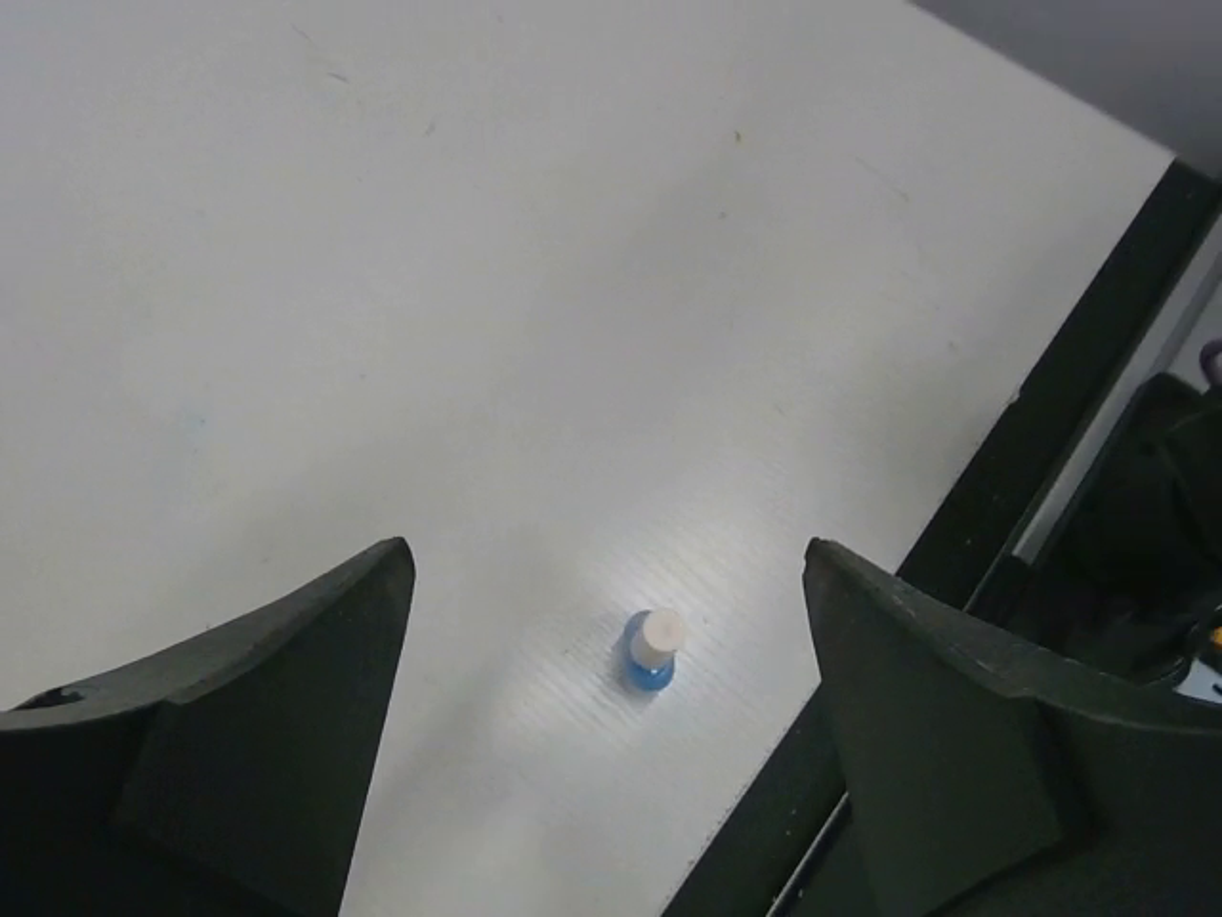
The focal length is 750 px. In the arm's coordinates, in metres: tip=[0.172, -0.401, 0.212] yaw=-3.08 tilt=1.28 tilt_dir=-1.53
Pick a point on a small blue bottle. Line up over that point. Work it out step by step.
Small blue bottle: pixel (655, 635)
Spot straight below the gripper: (589, 677)
Error right in the image ≈ 0.024 m
Error up in the image ≈ 0.009 m
Image right, in the arm's axes = (cos(yaw), sin(yaw)) = (cos(-3.08), sin(-3.08)) = (-0.998, -0.062)
Image up, in the arm's axes = (-sin(yaw), cos(yaw)) = (0.062, -0.998)
Move = error right * image right + error up * image up = 0.024 * (-0.998, -0.062) + 0.009 * (0.062, -0.998) = (-0.023, -0.010) m
Target = tip + move = (0.172, -0.401) + (-0.023, -0.010) = (0.149, -0.411) m
Distance to move = sqrt((-0.023)^2 + (-0.010)^2) = 0.025 m
Already lined up (within 0.02 m)? 0.025 >= 0.02, so no
